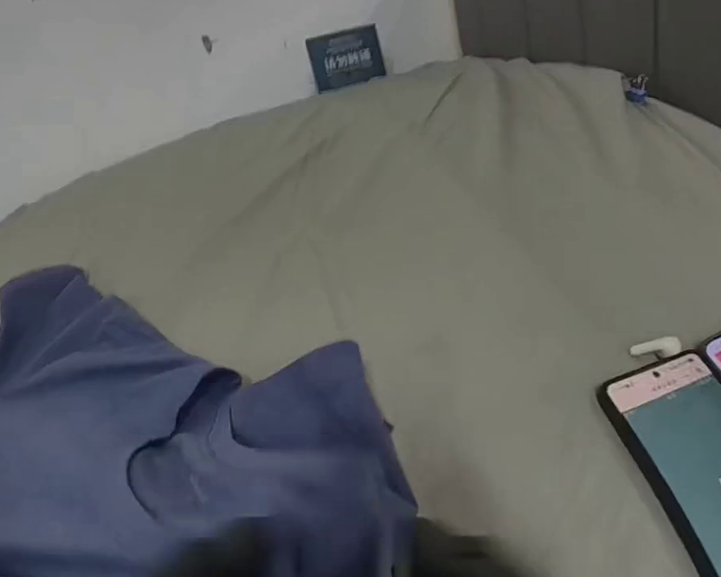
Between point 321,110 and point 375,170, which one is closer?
point 375,170

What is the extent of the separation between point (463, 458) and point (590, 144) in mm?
377

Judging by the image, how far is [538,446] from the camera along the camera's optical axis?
0.690 ft

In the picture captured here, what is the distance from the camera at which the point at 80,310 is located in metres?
0.358

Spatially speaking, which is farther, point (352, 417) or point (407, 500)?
point (352, 417)

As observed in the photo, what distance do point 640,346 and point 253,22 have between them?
3.448 ft

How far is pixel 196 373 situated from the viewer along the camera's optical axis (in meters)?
0.261

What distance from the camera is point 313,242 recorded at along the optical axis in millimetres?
397

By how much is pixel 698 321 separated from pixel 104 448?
381mm

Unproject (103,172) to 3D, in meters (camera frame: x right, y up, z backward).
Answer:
(-0.563, 0.270, -0.893)

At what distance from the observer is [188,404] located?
0.252m

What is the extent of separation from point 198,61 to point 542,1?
754mm

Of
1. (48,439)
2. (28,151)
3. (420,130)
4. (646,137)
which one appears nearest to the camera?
(48,439)

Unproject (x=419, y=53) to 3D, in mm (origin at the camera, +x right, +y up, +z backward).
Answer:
(157, 608, -1087)

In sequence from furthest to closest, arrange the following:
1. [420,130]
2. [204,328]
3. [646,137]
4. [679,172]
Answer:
[420,130] → [646,137] → [679,172] → [204,328]

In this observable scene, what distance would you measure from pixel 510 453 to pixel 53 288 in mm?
414

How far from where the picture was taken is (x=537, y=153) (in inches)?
17.60

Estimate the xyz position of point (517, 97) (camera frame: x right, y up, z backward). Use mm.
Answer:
(218, 267, -580)

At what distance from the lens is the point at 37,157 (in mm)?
937

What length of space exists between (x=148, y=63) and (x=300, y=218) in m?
0.803

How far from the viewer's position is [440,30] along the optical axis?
106.2 centimetres

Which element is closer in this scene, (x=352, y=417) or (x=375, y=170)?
(x=352, y=417)

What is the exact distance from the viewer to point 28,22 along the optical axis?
0.768 metres
